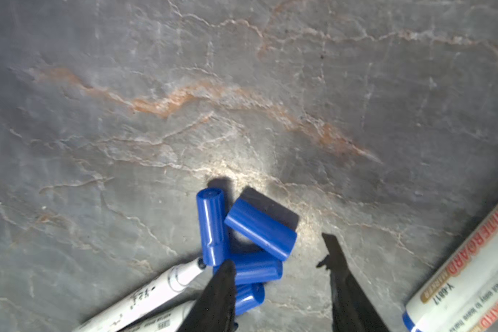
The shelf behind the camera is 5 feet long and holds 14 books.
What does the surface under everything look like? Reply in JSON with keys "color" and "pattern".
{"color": "grey", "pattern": "stone-like, with pale and rusty-orange veins"}
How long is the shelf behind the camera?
The shelf is 5 feet long.
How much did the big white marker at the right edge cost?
Can't tell from the photo.
Find the left/right offset of the cap at (257,268) relative to the tips of the gripper. Use mm. Answer in JSON. Use signs: + is right.
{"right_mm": -11}
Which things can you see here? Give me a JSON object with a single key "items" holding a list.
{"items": ["blue marker caps", "white markers", "dark gripper fingers", "grey stone-like surface"]}
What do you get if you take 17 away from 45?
28
